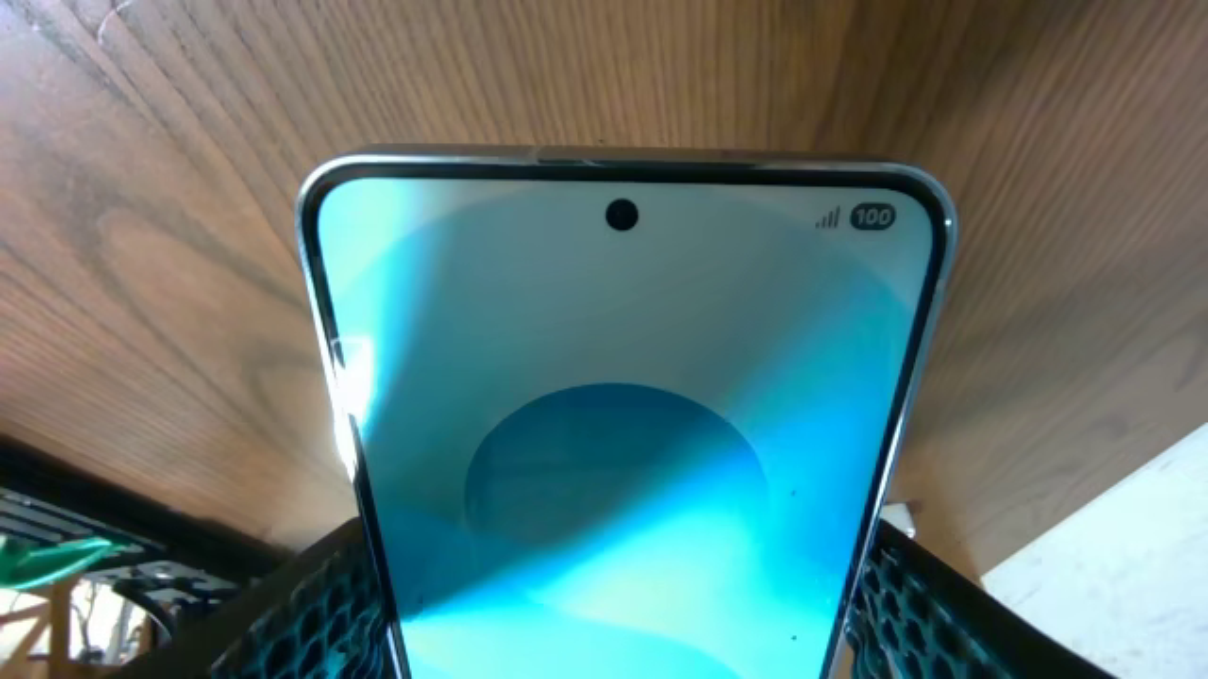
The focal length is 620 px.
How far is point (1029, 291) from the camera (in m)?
0.290
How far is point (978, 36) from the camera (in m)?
0.178
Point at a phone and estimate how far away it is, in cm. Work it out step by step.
Position in the image: (627, 329)
Opposite edges: (336, 414), (905, 414)
Span in the image = 905 - 336 = 569 px
Actual span: about 7.1 cm
Distance from the camera = focal length * actual span / span in the image = 620 * 7.1 / 569 = 7.7 cm
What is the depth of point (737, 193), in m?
0.065
